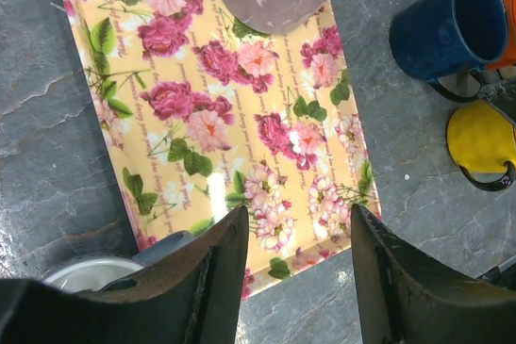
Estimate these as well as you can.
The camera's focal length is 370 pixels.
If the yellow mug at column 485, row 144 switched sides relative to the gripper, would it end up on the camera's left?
yes
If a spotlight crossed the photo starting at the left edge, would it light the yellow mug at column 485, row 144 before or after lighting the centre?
after
